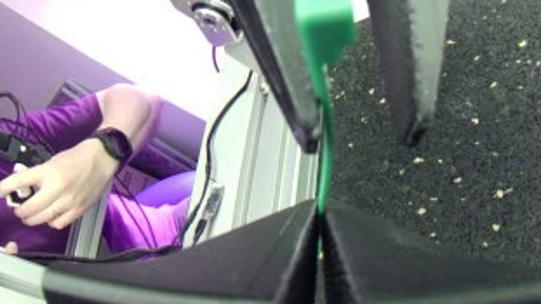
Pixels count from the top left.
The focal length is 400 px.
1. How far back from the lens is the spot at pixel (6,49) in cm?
about 120.9 cm
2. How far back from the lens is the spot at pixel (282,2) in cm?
about 6.6 cm
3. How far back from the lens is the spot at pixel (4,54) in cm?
about 123.4 cm
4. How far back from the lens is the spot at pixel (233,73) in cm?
about 55.8 cm
